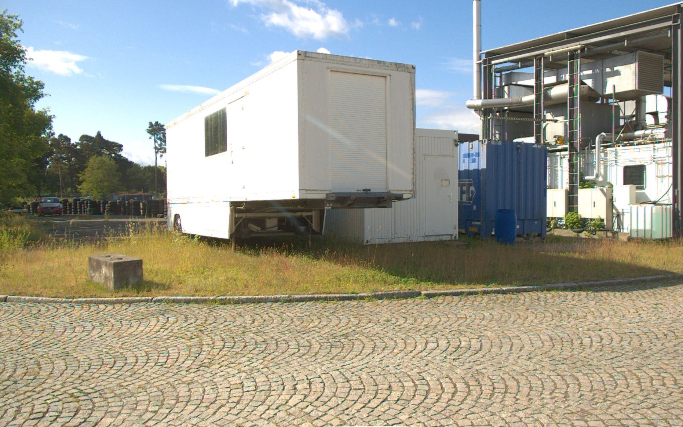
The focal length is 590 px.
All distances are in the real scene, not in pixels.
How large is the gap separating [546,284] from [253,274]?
5001mm

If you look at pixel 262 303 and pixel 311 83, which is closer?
pixel 262 303

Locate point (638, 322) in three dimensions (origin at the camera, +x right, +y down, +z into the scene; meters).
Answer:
(3.63, 1.27, 7.19)

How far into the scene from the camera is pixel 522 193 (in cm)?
1729

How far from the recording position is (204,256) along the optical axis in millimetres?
12772

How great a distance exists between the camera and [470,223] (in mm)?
17226

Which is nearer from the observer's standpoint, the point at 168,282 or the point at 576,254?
the point at 168,282

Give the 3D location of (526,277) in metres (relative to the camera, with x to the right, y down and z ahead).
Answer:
(3.23, 1.07, 10.27)

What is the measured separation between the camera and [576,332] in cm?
675

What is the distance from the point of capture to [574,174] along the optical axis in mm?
21126

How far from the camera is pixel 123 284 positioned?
9553 millimetres

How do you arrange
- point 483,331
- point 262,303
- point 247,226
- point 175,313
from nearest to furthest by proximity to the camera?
point 483,331, point 175,313, point 262,303, point 247,226

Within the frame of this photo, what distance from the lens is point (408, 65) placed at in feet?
36.8

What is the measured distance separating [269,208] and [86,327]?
19.3ft

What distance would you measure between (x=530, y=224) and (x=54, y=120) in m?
29.1

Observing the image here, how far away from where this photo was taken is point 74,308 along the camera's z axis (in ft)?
28.9

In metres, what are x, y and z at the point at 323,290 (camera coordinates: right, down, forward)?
(-0.29, 1.15, 9.32)

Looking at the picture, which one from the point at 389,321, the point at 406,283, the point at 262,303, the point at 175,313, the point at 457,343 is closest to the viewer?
the point at 457,343

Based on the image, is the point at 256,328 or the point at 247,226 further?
the point at 247,226

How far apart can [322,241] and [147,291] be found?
6.42 metres

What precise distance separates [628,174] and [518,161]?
16.8ft

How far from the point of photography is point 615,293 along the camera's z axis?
30.3 ft

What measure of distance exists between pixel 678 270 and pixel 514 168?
260 inches
